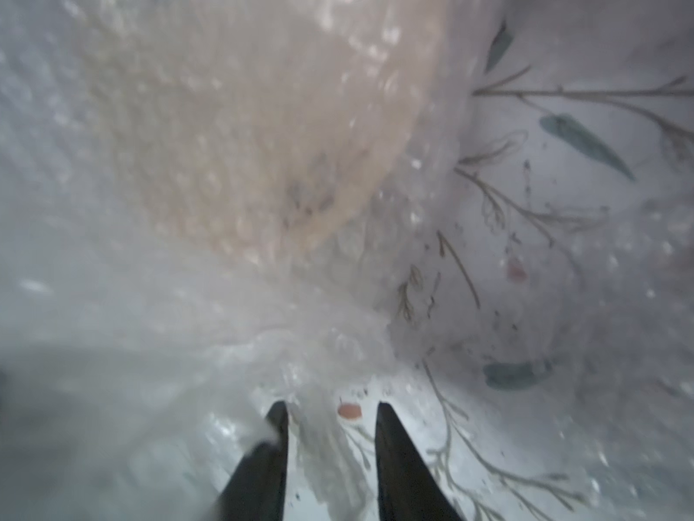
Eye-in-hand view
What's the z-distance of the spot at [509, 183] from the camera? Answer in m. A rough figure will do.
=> 0.10 meters
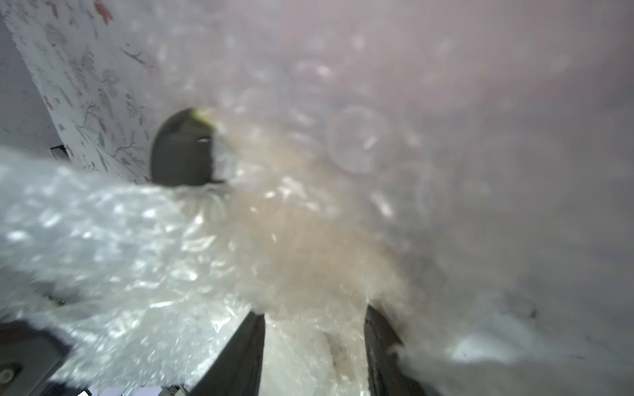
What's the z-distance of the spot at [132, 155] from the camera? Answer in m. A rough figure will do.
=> 0.20 meters
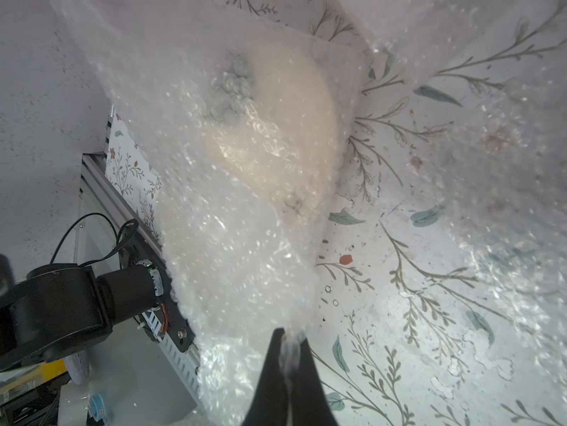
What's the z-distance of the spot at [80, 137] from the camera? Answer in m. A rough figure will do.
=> 0.47 meters
